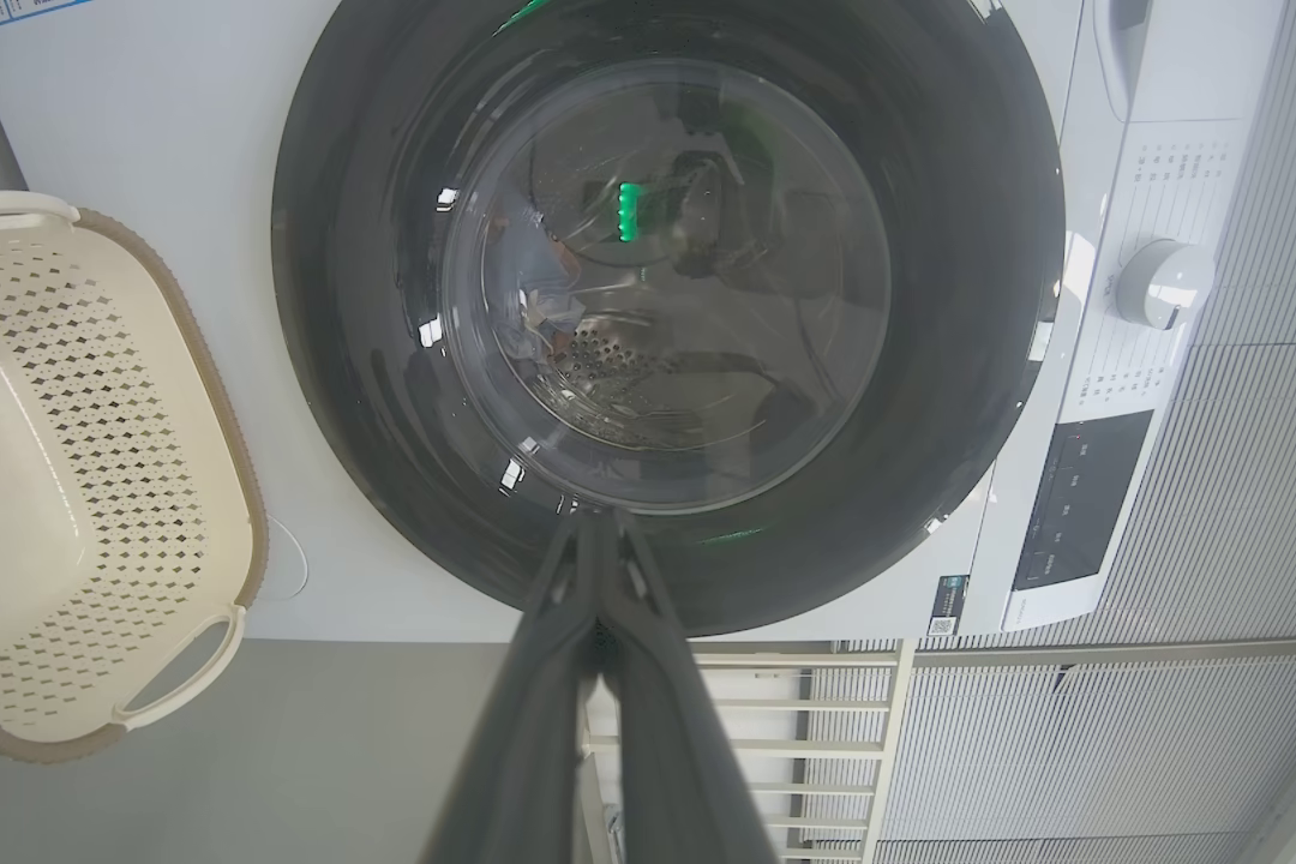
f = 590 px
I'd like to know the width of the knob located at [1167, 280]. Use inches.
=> In reality, the knob located at [1167, 280] is 2.1 inches wide.
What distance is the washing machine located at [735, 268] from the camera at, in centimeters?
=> The washing machine located at [735, 268] appears at a camera distance of 39.7 centimeters.
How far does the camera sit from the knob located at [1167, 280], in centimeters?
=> The z-distance from the camera to the knob located at [1167, 280] is 37.4 centimeters.
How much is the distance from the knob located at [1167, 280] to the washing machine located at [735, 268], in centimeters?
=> The straight-line distance between the knob located at [1167, 280] and the washing machine located at [735, 268] is 28.5 centimeters.
